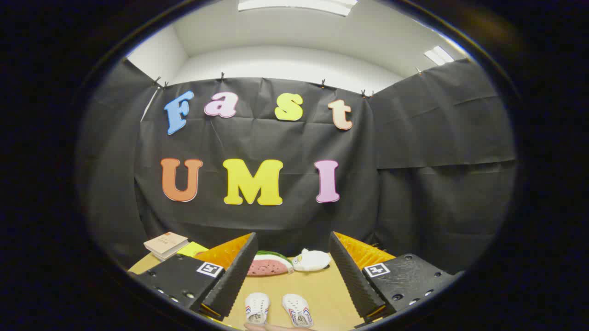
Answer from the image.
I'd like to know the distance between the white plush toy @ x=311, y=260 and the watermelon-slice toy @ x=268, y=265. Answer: Around 20.0 cm.
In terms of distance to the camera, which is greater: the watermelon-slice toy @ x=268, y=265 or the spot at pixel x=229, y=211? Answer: The spot at pixel x=229, y=211.
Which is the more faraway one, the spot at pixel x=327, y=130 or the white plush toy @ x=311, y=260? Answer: The spot at pixel x=327, y=130.
